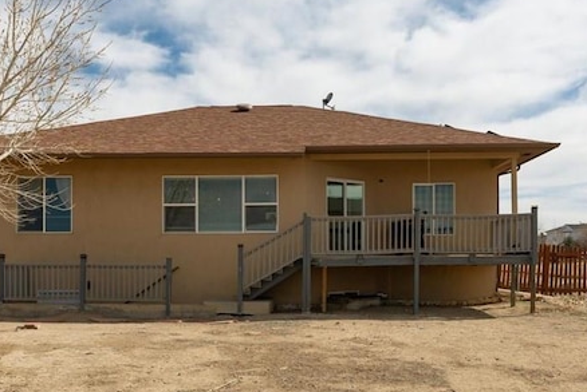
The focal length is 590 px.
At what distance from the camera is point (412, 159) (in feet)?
46.6

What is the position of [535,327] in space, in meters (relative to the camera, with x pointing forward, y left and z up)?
(10.72, -4.44, -2.41)

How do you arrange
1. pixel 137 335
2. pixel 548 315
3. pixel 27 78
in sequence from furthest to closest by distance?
pixel 548 315 → pixel 137 335 → pixel 27 78

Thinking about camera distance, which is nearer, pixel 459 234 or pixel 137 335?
pixel 137 335

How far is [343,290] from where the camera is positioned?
14.0 meters

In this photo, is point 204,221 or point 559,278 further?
point 559,278

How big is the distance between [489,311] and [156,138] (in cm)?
858

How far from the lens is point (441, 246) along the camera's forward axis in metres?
13.5

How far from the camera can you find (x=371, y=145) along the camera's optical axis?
13.0m

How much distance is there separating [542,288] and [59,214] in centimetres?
1298

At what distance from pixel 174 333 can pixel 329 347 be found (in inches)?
113

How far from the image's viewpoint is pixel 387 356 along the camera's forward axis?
26.3 ft

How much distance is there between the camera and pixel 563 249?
1668cm

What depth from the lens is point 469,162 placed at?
14.5 meters

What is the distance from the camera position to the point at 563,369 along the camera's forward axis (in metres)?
7.21

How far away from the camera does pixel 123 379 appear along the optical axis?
22.0ft

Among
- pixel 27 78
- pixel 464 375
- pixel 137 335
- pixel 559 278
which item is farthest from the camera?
pixel 559 278

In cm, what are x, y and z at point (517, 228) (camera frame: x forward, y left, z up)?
(1228, -468, -68)

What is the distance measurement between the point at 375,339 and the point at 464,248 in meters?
4.10

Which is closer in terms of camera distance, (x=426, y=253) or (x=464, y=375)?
(x=464, y=375)

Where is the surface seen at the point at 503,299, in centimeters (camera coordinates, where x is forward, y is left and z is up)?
(1495, -535, -264)

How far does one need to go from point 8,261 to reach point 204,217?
4.69 meters

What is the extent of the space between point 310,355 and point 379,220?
4967 millimetres
